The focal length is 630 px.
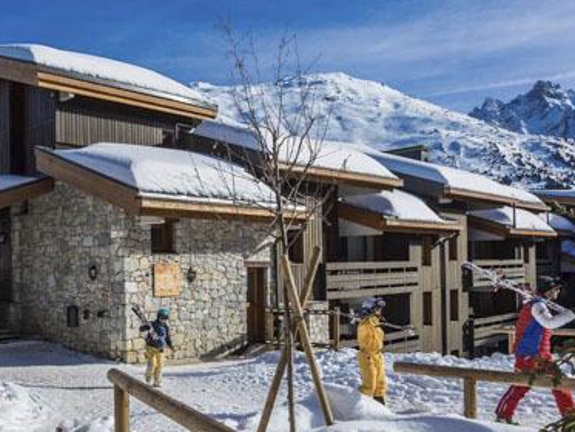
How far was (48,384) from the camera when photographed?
10033mm

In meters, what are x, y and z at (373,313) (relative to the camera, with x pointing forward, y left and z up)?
(8.08, -1.06, -1.22)

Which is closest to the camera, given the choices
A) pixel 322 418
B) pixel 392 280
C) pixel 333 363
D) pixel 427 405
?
pixel 322 418

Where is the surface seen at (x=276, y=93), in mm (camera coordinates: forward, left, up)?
(7246, 138, 1415)

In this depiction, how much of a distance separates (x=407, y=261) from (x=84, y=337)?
10464 mm

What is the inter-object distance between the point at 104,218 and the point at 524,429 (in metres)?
9.09

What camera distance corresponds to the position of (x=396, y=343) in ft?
63.4

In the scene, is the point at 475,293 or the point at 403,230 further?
the point at 475,293

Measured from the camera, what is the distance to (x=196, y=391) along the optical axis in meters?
9.97

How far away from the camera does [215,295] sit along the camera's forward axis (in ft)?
44.2

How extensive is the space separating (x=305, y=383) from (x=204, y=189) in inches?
186

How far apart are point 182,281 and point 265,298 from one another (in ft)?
8.27

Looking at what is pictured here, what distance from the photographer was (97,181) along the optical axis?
1196 centimetres

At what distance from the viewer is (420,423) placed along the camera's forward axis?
529cm

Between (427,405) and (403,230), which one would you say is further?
(403,230)

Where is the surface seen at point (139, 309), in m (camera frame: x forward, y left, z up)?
(11.95, 2.89, -1.82)

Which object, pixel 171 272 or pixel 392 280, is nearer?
pixel 171 272

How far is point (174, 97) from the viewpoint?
16283 millimetres

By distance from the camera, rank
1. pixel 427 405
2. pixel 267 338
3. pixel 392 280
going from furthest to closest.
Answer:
1. pixel 392 280
2. pixel 267 338
3. pixel 427 405

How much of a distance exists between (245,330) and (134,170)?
4.64m

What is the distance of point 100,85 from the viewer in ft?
48.7

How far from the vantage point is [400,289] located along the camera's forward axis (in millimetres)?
19105

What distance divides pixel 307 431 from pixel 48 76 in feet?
36.5
